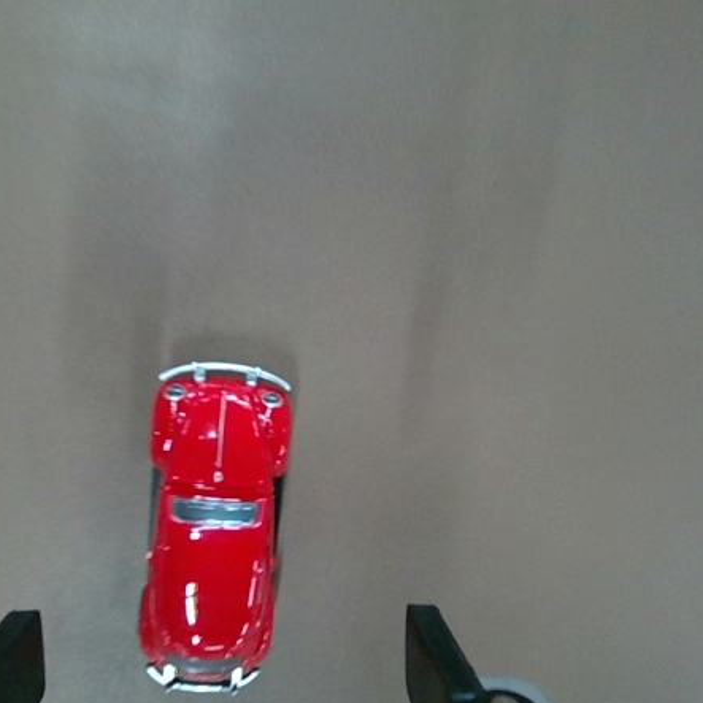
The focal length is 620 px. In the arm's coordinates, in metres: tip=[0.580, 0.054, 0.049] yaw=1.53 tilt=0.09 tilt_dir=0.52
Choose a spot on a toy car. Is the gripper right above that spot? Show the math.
Toy car: at (215, 532)
Spot straight below the gripper: (229, 581)
Gap right in the image ≈ -0.004 m
Gap up in the image ≈ 0.016 m
Image right, in the arm's axes = (cos(yaw), sin(yaw)) = (cos(1.53), sin(1.53)) = (0.041, 0.999)
Image up, in the arm's axes = (-sin(yaw), cos(yaw)) = (-0.999, 0.041)
Move = gap right × image right + gap up × image up = -0.004 × (0.041, 0.999) + 0.016 × (-0.999, 0.041) = (-0.016, -0.003) m
Target = tip + move = (0.580, 0.054) + (-0.016, -0.003) = (0.564, 0.051) m
Distance to move = √((-0.016)² + (-0.003)²) = 0.016 m
Lined up (within 0.02 m)? 0.016 < 0.02, so yes
